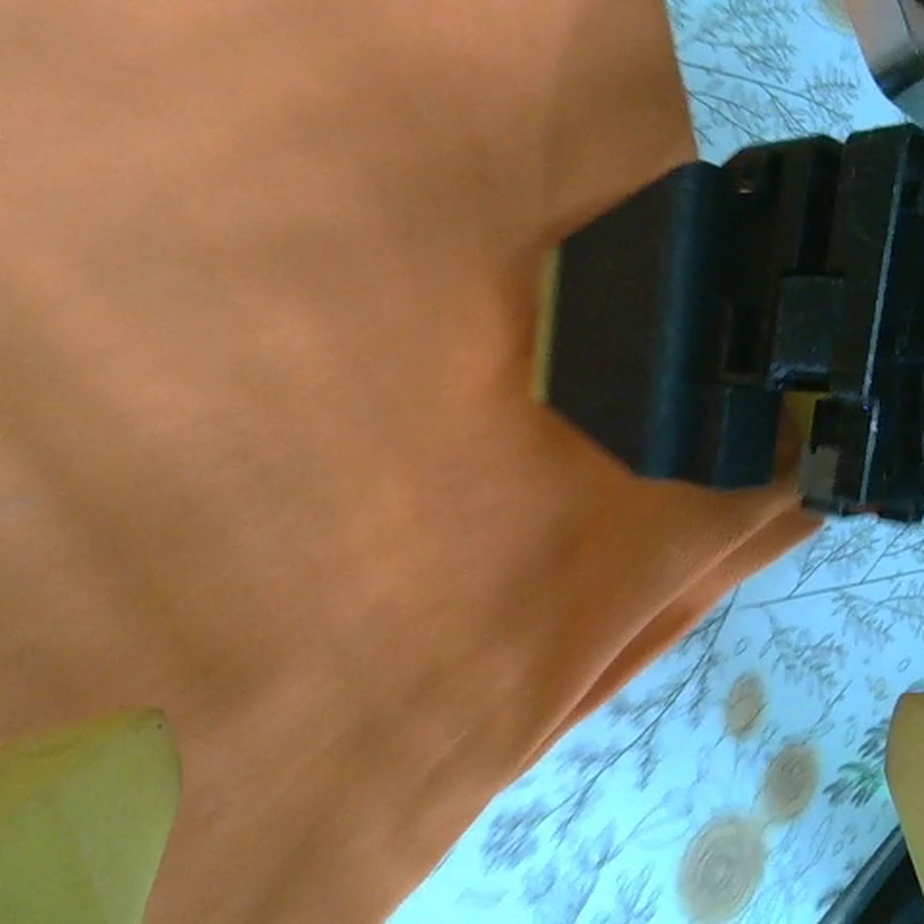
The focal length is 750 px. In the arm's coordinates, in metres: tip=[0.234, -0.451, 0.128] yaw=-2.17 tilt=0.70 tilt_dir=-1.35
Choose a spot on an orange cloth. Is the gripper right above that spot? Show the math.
Orange cloth: at (230, 472)
Where the gripper would land: (327, 626)
Offset right in the image ≈ -0.021 m
Offset up in the image ≈ 0.036 m
Image right, in the arm's axes = (cos(yaw), sin(yaw)) = (cos(-2.17), sin(-2.17)) = (-0.564, -0.826)
Image up, in the arm's axes = (-sin(yaw), cos(yaw)) = (0.826, -0.564)
Move = offset right · image right + offset up · image up = -0.021 · (-0.564, -0.826) + 0.036 · (0.826, -0.564) = (0.042, -0.003) m
Goal = tip + move = (0.234, -0.451) + (0.042, -0.003) = (0.276, -0.454) m
Length of the move = √(0.042² + (-0.003)²) = 0.042 m
Lined up (within 0.02 m)? 0.042 ≥ 0.02, so no
